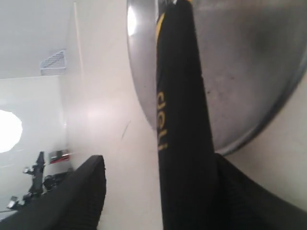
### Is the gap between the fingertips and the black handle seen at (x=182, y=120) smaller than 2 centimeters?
No

